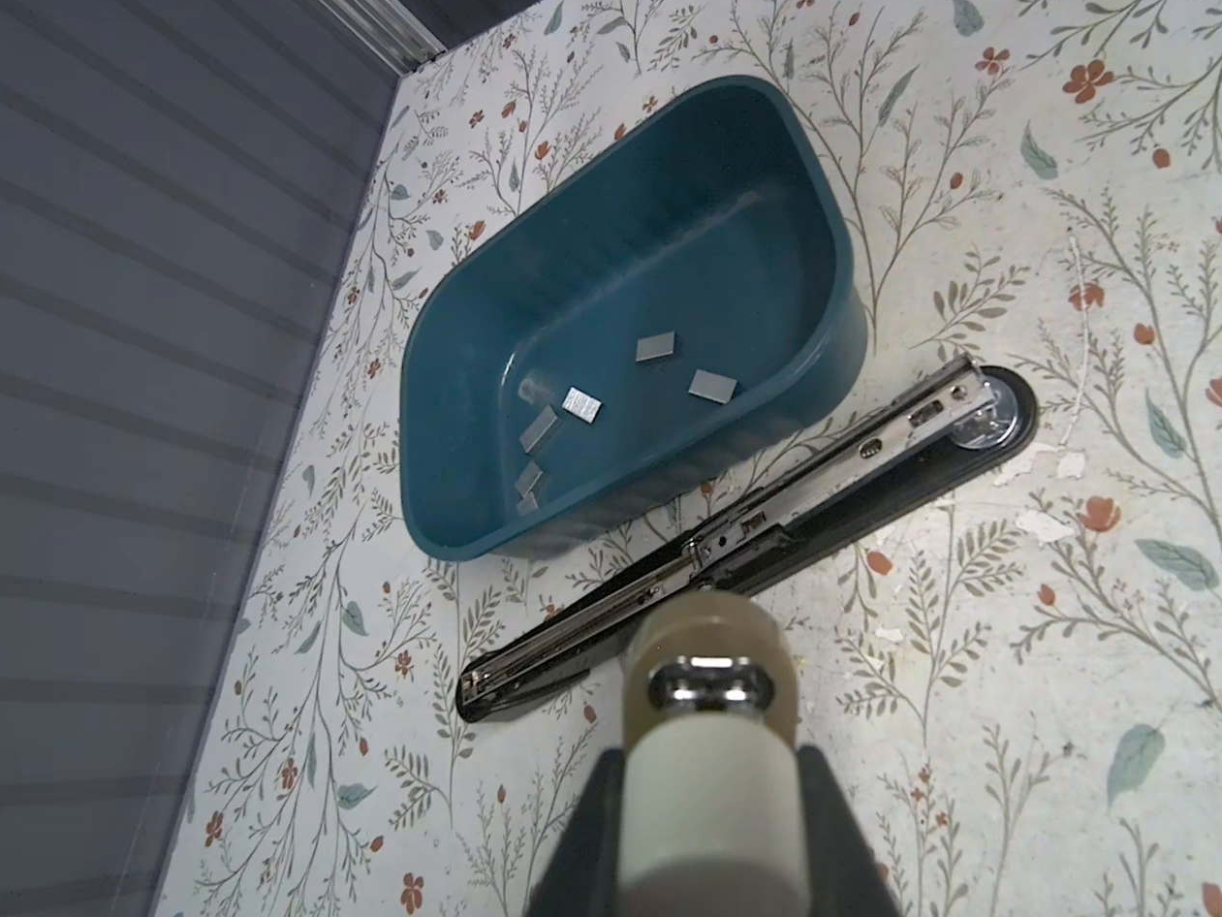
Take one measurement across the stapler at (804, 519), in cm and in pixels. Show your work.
Real size ≈ 27.9 cm
Endpoints: (480, 721), (1025, 382)
Size in pixels = √((1025 - 480)² + (721 - 382)²) = 642 px
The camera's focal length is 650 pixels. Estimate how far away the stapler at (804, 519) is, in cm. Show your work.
Depth = focal length · real size / size in pixels = 650 · 27.9 / 642 = 28.2 cm
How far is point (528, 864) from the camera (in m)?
0.30
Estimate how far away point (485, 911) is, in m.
0.30
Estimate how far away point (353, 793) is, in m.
0.37
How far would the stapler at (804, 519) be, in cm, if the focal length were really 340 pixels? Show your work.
Depth = focal length · real size / size in pixels = 340 · 27.9 / 642 = 14.8 cm
